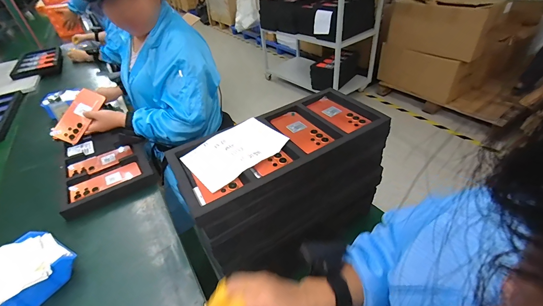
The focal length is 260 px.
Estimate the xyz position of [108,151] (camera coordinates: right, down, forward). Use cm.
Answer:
(-51.3, -0.6, 83.1)

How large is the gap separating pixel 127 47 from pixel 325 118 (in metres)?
0.70

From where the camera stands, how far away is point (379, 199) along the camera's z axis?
1.55 meters

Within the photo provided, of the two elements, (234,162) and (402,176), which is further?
(402,176)

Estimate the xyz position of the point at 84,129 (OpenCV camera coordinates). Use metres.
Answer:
(-0.561, -0.070, 0.790)

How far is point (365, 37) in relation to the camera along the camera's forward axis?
241.9 cm

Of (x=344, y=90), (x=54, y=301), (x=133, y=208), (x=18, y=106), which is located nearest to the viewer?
(x=54, y=301)

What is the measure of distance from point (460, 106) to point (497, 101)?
30.3 centimetres

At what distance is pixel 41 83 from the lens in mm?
1424

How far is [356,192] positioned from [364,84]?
2296mm

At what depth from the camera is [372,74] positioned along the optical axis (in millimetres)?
2635

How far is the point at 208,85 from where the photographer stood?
2.772ft

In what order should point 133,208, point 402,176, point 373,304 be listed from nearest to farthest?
point 373,304 → point 133,208 → point 402,176

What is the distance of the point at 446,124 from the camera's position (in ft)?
7.13

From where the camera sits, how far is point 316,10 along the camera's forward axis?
205.8 centimetres

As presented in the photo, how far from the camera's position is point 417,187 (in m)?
1.58

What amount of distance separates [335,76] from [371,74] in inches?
23.32

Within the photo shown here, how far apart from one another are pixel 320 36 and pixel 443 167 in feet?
4.40

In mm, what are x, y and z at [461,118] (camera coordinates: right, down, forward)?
(1513, -275, 2100)

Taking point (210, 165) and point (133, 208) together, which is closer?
point (210, 165)

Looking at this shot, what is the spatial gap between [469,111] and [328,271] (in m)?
2.33

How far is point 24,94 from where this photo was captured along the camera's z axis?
1311mm

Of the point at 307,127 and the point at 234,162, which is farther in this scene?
the point at 307,127
